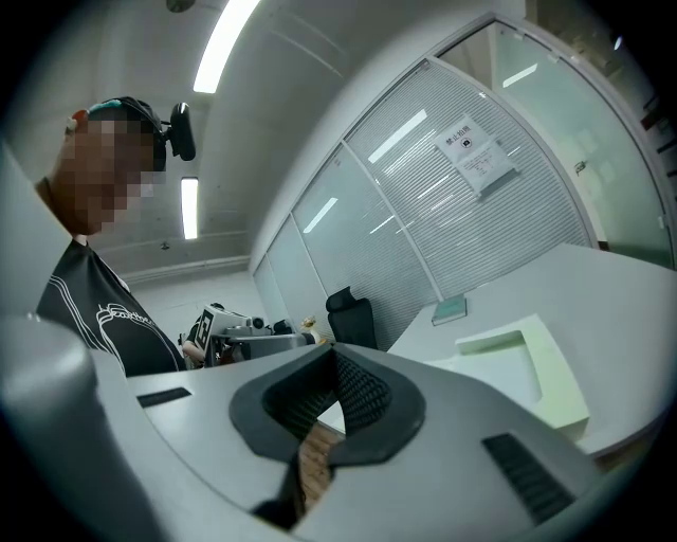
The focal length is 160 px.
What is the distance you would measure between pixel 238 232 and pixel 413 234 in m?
3.680

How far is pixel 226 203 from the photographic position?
2.841m

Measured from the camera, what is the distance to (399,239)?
3.894ft

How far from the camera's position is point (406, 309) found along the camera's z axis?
1232 mm

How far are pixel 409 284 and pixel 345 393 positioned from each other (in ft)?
4.048

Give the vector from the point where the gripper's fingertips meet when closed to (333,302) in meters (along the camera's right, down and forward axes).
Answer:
(-0.021, 0.282, 1.394)

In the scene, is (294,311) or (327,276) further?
(294,311)

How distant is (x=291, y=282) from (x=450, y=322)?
2122 mm

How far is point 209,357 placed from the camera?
16.3 cm

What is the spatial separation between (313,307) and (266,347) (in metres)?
1.994

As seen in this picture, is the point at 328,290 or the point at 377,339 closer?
the point at 377,339

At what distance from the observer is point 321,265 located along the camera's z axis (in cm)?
186.2

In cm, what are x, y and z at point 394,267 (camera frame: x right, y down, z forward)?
(46.6, 0.2, 125.8)

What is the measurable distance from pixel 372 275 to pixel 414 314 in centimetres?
48.3

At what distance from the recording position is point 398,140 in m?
1.027

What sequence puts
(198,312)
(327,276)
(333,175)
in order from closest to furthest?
(333,175) < (327,276) < (198,312)

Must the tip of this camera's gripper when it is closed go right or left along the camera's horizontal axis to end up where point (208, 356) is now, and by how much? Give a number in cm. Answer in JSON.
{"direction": "left", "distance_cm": 16.3}

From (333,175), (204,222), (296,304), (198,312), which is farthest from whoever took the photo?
(204,222)

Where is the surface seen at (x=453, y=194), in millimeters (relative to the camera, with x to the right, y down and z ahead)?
(769, -480, 868)

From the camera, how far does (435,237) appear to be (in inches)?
39.48

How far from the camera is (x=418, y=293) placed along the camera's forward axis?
1.147 m

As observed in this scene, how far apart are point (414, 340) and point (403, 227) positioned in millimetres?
811

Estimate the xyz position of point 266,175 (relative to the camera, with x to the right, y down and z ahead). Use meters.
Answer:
(-1.261, -1.641, 2.503)

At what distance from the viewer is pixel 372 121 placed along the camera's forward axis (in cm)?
112.1

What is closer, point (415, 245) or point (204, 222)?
point (415, 245)

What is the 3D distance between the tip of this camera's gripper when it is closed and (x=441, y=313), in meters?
0.838

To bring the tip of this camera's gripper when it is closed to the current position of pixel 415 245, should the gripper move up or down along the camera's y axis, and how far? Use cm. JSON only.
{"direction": "up", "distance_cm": 21.4}
